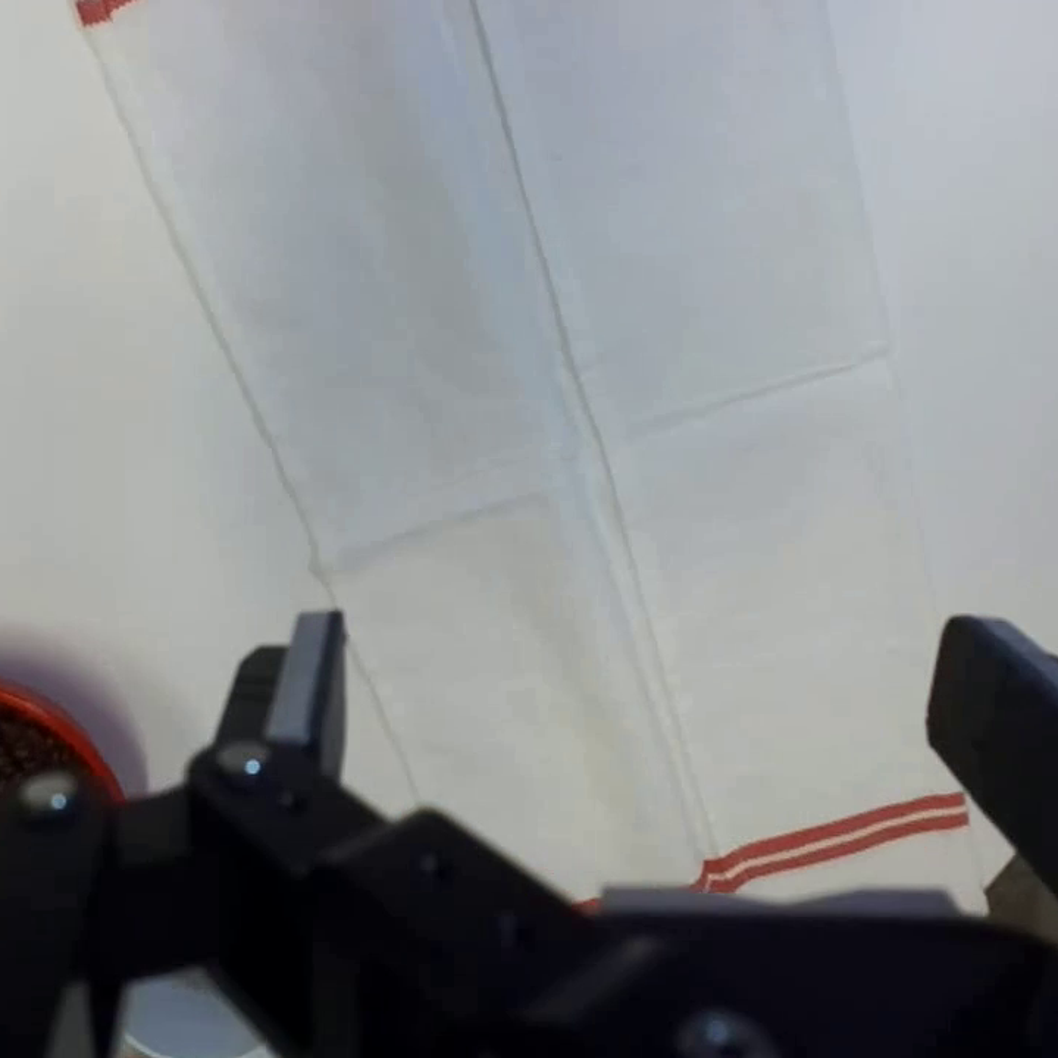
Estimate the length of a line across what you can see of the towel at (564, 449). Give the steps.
True span ≈ 27.7 cm
Edges: (290, 493), (896, 396)
Apparent span = √((896 − 290)² + (493 − 396)²) = 614 px
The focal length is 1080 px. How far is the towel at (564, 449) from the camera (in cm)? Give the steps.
Depth = focal length × true span ÷ apparent span = 1080 × 27.7 ÷ 614 = 48.7 cm
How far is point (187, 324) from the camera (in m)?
0.463
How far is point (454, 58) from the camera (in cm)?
42.7
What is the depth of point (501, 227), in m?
0.451
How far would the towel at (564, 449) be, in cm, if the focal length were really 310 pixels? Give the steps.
Depth = focal length × true span ÷ apparent span = 310 × 27.7 ÷ 614 = 14.0 cm
